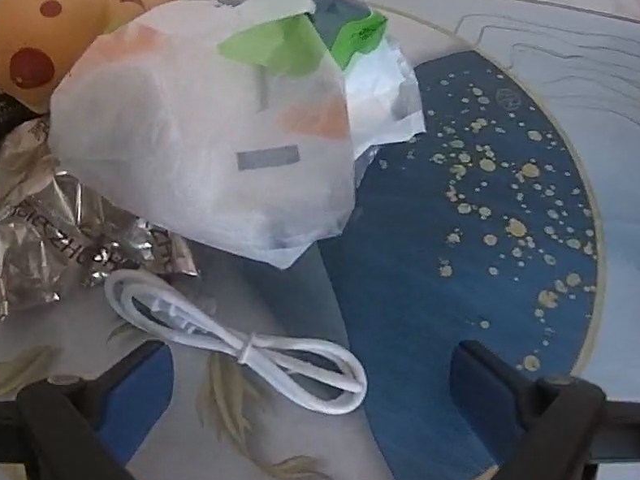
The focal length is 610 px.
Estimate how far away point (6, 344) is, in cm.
16.7
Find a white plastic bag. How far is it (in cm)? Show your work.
Position in the image: (209, 133)
Edges: (155, 8), (259, 261)
Apparent span = sqrt((259 - 155)**2 + (261 - 8)**2) = 274 px
True span ~ 6.7 cm
Distance from the camera = focal length * true span / apparent span = 610 * 6.7 / 274 = 14.9 cm
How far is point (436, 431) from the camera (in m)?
0.156
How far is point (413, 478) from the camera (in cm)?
14.8
